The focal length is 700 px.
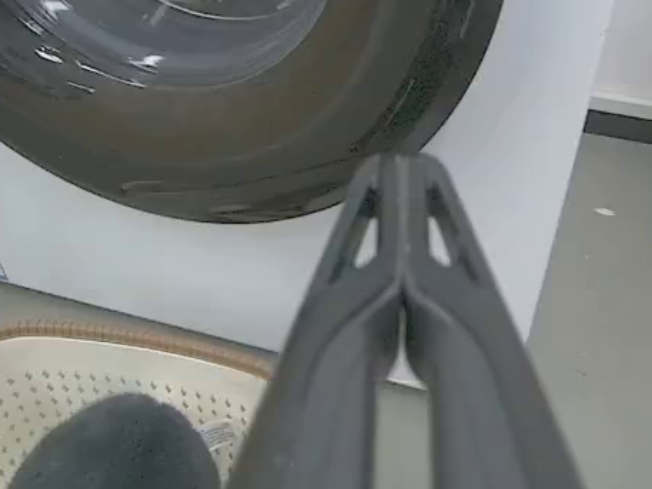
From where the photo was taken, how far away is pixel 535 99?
42.2cm

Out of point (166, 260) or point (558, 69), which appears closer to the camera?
point (558, 69)

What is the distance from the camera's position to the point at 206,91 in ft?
1.603

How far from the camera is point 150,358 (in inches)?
22.68

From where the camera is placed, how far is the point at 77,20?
0.532 meters

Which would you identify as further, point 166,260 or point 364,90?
point 166,260

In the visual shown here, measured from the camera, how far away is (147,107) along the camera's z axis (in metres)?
0.507

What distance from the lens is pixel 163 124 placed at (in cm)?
50.5

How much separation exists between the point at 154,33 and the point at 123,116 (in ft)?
0.230

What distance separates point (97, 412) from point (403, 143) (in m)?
0.313

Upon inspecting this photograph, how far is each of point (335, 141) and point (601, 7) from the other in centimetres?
18.1

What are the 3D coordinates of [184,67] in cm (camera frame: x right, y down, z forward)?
(-10.5, -13.2, 51.9)

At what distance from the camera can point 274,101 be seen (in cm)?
46.4

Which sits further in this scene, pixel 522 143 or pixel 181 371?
pixel 181 371

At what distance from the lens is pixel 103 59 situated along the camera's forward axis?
0.527 meters

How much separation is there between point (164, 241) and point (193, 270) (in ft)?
0.124

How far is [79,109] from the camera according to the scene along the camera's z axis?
0.526 metres

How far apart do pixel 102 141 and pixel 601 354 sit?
1.738 feet

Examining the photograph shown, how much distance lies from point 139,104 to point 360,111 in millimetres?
177

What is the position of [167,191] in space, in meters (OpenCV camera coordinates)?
(-0.115, -0.040, 0.527)

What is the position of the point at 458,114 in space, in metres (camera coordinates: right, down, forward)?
(0.087, -0.085, 0.450)
